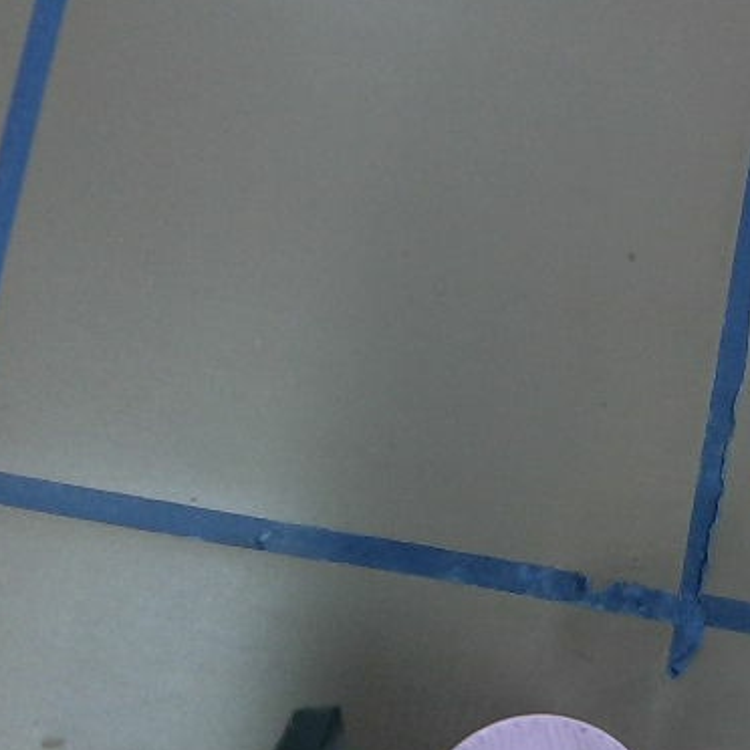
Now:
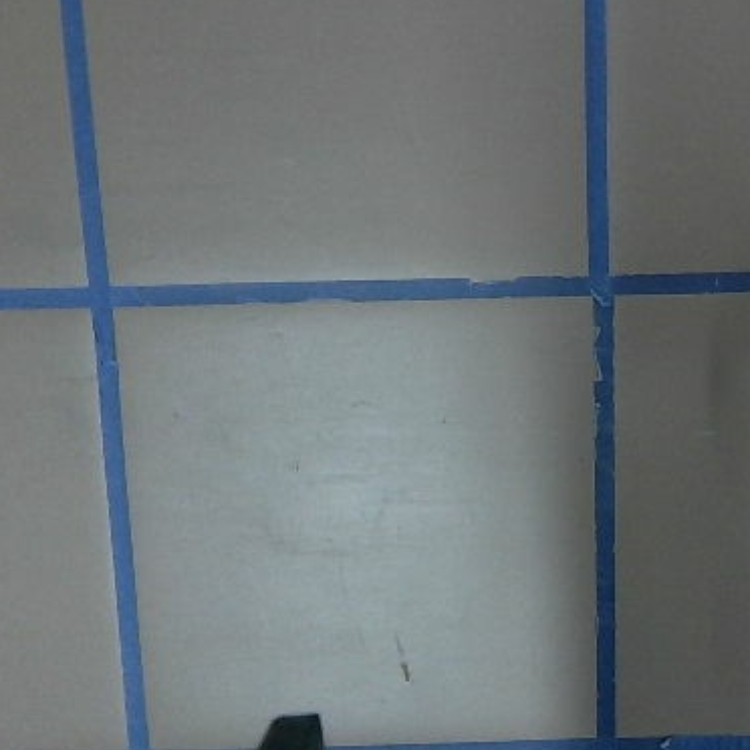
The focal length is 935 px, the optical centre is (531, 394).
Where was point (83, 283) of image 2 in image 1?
out of view
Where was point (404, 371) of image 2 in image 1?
out of view
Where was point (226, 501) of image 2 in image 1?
out of view
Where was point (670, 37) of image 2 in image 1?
[124, 156]
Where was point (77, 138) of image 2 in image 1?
out of view
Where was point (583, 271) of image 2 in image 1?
out of view
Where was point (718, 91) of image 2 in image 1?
[176, 241]
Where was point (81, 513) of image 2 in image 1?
out of view
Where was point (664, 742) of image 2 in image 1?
out of view
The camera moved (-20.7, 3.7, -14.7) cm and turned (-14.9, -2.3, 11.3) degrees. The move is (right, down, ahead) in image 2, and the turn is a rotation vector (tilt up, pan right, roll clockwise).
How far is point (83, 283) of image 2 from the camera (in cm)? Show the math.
Same point in image 1: out of view, so can't triangulate
Depth by eye ≈ 44.6 cm
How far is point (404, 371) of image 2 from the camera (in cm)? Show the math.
Same point in image 1: out of view, so can't triangulate
Depth by eye ≈ 45.5 cm
